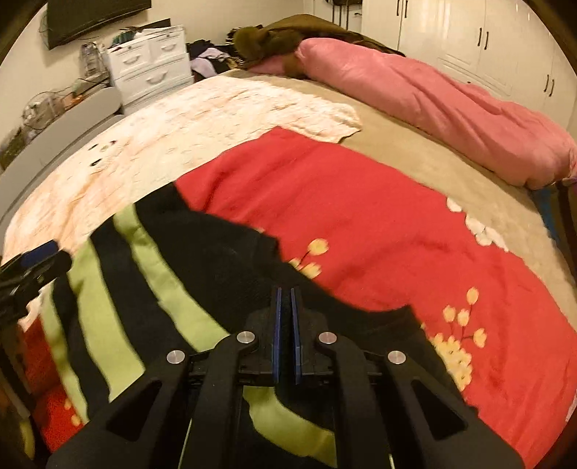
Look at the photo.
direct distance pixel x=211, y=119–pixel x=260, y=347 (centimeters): 48
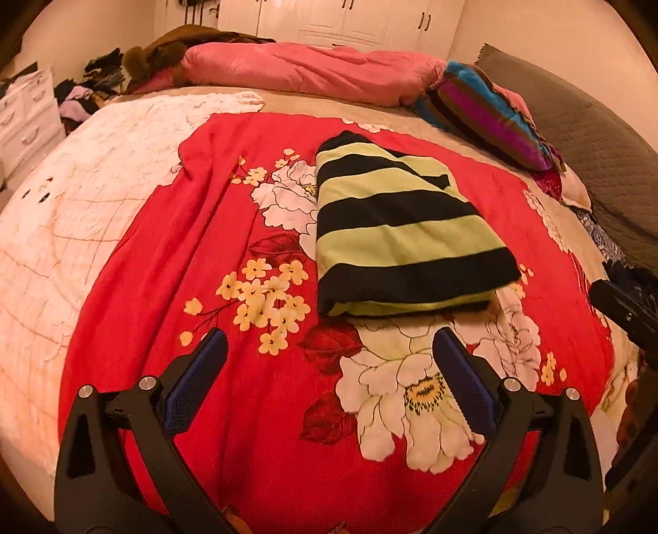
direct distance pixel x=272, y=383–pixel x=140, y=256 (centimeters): 19
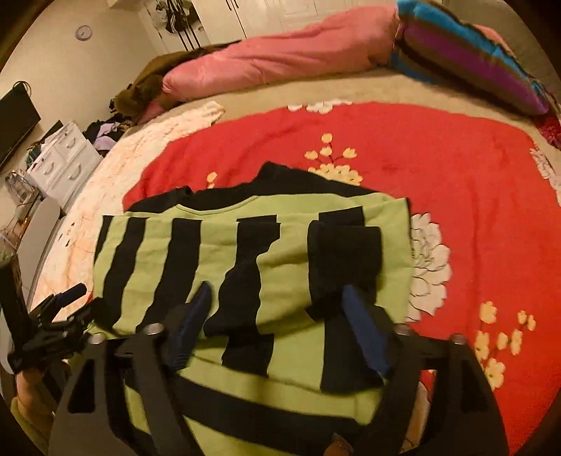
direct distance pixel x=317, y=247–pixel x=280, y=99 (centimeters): 46
